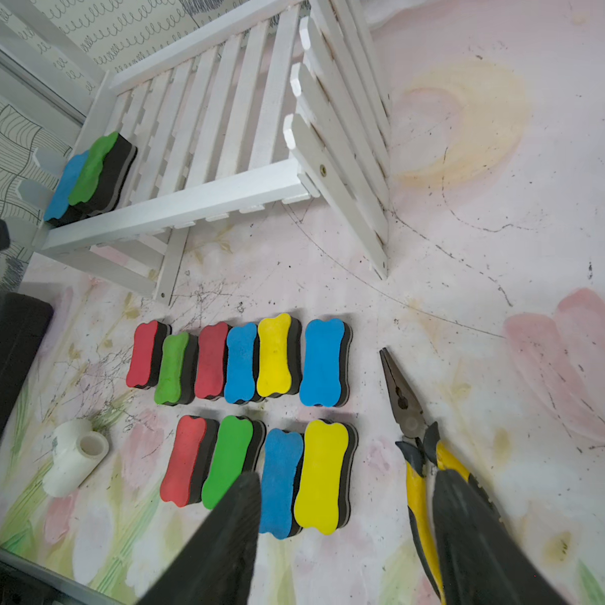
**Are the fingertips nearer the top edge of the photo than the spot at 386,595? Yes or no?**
yes

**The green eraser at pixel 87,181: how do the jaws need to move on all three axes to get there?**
left by 22.2 centimeters; up by 4.0 centimeters; forward by 23.6 centimeters

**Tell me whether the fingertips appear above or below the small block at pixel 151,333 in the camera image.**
below

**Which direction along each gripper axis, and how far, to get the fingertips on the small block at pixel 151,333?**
left by 22.6 centimeters; down by 12.4 centimeters; forward by 27.0 centimeters

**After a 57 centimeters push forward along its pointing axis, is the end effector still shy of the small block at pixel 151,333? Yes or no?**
no

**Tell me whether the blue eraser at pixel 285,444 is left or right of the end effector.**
left

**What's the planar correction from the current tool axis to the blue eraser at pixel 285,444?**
left by 4.9 centimeters; down by 13.9 centimeters

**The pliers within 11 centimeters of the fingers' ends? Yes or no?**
no

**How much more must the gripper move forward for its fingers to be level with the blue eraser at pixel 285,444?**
13.6 centimeters

